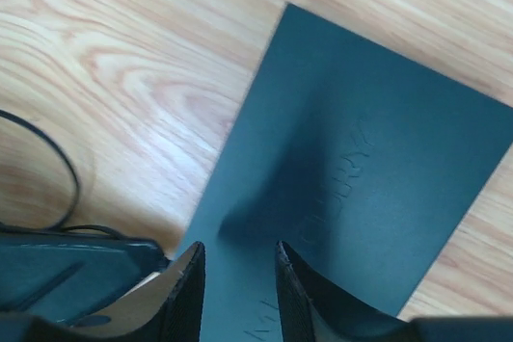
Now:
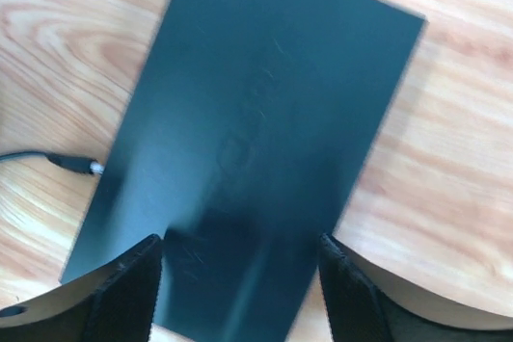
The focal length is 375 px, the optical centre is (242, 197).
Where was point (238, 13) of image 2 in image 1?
[337, 100]
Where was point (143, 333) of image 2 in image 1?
on the gripper
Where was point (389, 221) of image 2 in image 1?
[455, 292]
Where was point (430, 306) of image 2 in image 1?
on the gripper
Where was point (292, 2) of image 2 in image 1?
[397, 93]
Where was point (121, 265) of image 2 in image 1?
on the gripper
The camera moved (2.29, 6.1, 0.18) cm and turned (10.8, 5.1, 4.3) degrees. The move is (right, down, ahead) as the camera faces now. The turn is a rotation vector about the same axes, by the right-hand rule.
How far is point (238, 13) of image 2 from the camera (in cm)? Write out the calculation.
Same point in image 1: (337, 100)
Lens distortion: small
Corrected for the turn = (337, 100) rotated by (-10.8, -5.1, -4.3) degrees = (295, 168)
Disparity in y = 168 - 13 = 155 px
Pixels from centre = 168 - 197 = -29 px
Depth = (focal length * move down - pixels from centre * move ahead) / disparity = (375 * 6.1 - (-29) * 0.18) / 155 = (2287.5 - (-5.22)) / 155 = 2292.72 / 155 = 14.8 cm
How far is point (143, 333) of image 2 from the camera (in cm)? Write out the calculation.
Same point in image 1: it moves with the camera, so can't triangulate
Estimated depth: about 12.2 cm
